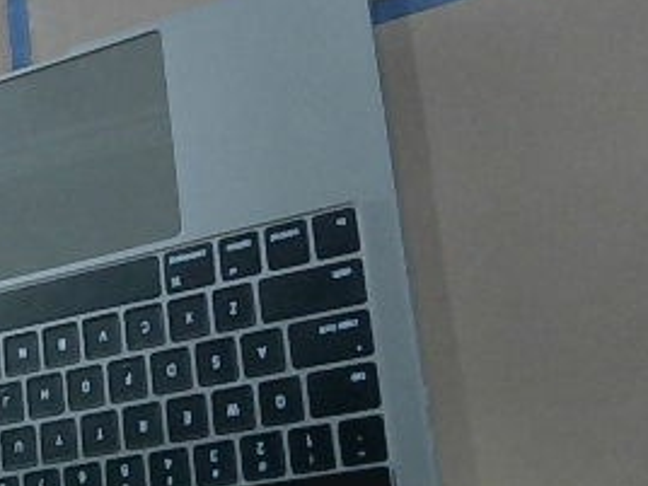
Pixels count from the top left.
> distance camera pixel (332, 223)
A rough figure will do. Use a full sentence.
Pixel (332, 223) lies at roughly 400 mm from the camera.
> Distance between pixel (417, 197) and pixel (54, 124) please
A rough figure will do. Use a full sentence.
The vector from pixel (417, 197) to pixel (54, 124) has a length of 158 mm.
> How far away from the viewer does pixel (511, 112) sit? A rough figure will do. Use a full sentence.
The estimated depth of pixel (511, 112) from the camera is 392 mm.
